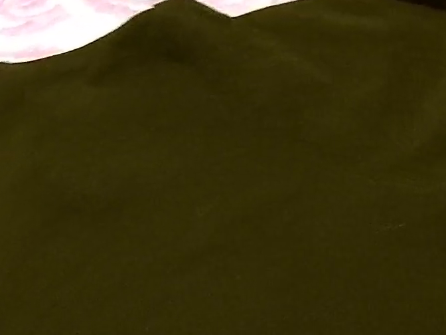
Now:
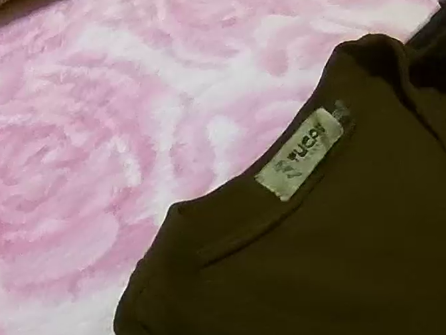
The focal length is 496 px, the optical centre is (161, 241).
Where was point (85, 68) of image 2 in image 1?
out of view
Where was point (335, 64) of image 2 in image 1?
out of view
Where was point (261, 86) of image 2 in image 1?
out of view
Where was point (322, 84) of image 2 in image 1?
out of view
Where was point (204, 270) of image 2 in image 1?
out of view
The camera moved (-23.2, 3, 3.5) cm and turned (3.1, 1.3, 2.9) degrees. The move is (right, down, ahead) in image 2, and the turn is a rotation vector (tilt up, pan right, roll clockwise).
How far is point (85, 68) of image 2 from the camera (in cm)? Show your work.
In image 1: out of view, so can't triangulate
Estimated depth ≈ 23.5 cm
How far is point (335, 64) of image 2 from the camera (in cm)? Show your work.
In image 1: out of view, so can't triangulate
Estimated depth ≈ 22.4 cm
